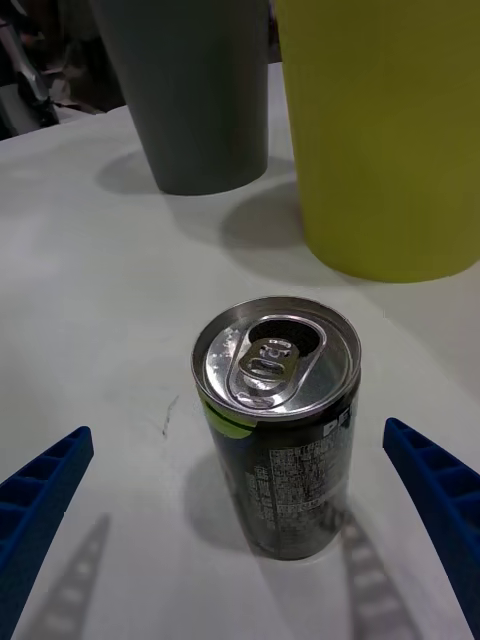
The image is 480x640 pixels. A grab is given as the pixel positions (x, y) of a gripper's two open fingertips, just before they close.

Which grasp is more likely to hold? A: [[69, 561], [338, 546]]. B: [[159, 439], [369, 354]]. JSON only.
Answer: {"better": "B", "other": "misses"}

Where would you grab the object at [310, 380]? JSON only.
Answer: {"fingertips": [[174, 414], [387, 401]]}

